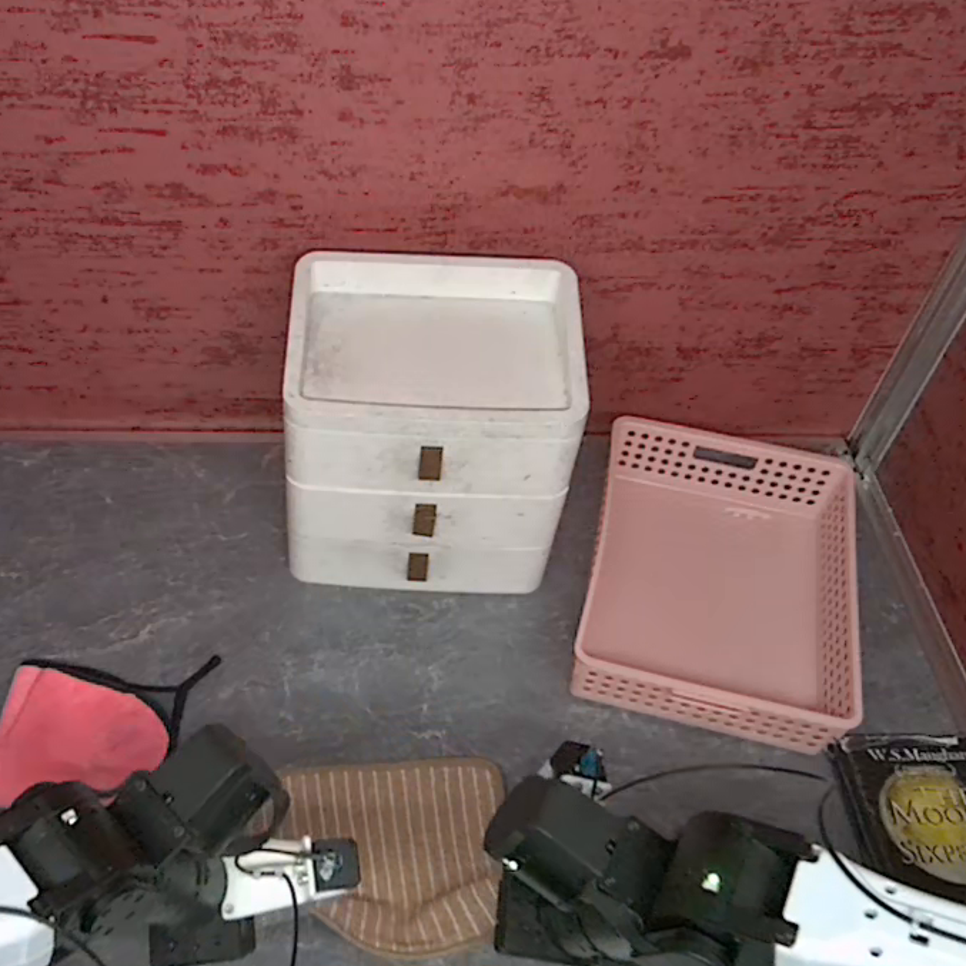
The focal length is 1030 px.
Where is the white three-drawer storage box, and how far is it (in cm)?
(435, 405), 91.5 cm
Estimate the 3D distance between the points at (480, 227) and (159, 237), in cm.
32.6
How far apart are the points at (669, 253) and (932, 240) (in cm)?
26.6
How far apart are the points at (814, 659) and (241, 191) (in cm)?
74.5
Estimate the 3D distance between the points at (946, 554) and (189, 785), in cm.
93.9
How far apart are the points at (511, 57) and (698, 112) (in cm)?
18.6
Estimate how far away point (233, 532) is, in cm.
115.1
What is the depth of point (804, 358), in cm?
118.7
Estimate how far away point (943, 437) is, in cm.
114.1
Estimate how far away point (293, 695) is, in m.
1.02
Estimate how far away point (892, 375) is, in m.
1.18
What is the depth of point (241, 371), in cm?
119.0
